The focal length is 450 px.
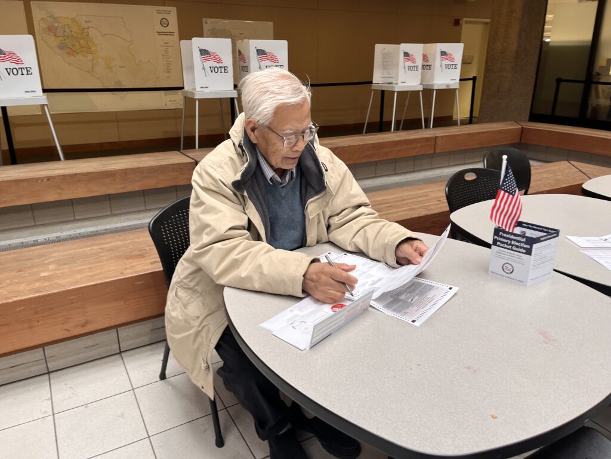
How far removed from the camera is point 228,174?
1.44 meters

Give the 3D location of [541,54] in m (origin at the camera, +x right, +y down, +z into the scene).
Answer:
(4.08, -3.02, 7.82)

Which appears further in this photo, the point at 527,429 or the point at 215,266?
the point at 215,266

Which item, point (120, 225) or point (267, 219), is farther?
point (120, 225)

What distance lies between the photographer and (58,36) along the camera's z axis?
20.2ft

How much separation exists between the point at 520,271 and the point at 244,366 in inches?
36.3

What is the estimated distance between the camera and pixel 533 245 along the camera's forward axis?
4.26ft

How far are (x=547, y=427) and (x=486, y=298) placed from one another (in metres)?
0.49

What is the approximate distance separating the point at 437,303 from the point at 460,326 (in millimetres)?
114

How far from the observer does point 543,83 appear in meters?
7.92

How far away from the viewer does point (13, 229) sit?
3.55 metres

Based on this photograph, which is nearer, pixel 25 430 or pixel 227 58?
pixel 25 430

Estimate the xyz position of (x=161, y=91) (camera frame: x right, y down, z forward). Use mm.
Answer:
(-2203, -2120, 6941)

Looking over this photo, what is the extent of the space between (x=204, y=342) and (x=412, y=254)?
76 cm

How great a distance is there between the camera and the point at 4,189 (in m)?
3.22

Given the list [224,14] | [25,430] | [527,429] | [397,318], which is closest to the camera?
[527,429]

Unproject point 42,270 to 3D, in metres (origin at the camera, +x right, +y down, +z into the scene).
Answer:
(-1.29, 0.20, 2.22)

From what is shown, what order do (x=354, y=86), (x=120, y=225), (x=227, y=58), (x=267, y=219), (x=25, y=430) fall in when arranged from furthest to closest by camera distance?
(x=354, y=86), (x=227, y=58), (x=120, y=225), (x=25, y=430), (x=267, y=219)

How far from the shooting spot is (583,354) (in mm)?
1045

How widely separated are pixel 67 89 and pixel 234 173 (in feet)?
17.5

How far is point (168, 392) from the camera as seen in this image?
2.05 metres

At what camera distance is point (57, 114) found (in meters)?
6.45

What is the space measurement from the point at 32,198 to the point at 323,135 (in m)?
6.02
